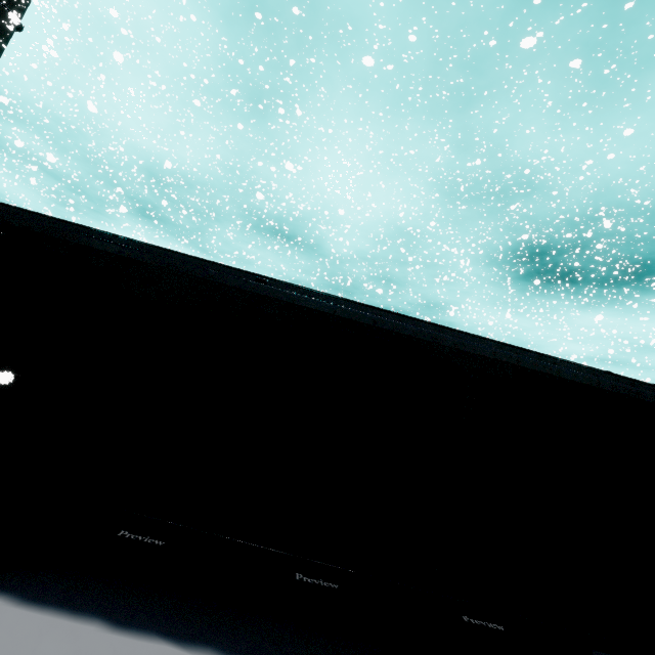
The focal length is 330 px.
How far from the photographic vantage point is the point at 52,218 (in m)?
3.83

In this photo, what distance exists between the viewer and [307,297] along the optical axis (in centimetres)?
381

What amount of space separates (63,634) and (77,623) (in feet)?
0.46

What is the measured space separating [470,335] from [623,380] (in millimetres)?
1927

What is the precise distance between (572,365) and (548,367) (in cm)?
36

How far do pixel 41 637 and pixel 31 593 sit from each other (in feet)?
1.99

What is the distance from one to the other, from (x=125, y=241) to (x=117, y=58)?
13.0 ft

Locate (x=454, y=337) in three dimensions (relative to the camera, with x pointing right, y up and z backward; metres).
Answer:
(1.51, -0.12, -3.88)

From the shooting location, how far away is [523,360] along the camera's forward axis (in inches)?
151

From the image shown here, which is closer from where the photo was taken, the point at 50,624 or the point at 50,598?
the point at 50,624

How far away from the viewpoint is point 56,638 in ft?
9.20

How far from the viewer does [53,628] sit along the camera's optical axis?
2.88m

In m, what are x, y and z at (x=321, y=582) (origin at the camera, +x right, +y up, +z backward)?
(-0.08, -3.69, -4.73)

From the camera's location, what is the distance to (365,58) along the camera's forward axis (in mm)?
4031

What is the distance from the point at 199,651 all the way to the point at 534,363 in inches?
178

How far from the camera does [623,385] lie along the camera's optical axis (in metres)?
3.86

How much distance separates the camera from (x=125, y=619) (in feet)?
10.4

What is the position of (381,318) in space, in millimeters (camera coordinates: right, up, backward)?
(626, 101, -3816)

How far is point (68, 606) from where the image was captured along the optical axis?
3.14 m
